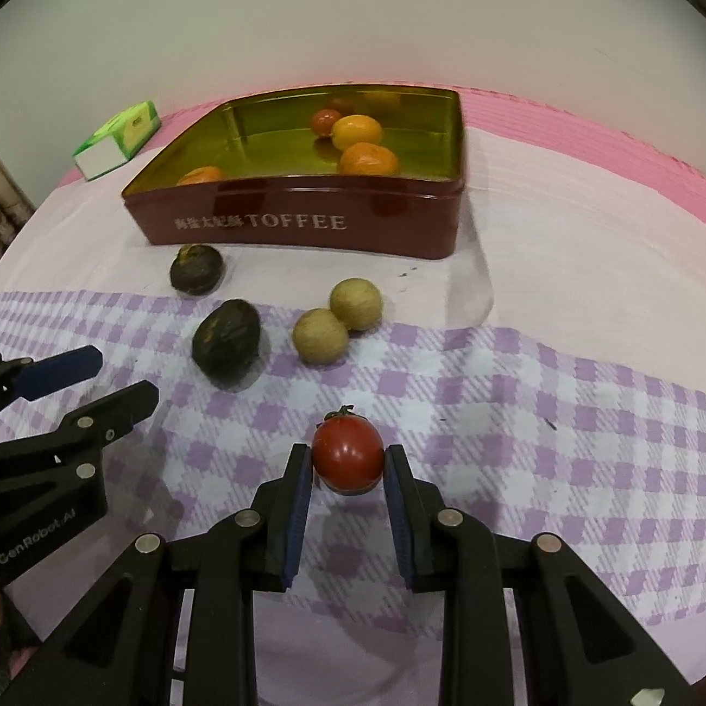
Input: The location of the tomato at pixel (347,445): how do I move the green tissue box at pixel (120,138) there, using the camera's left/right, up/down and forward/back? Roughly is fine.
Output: right by 31 centimeters / down by 35 centimeters / back by 19 centimeters
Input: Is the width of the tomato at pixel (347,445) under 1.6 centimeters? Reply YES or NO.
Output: NO
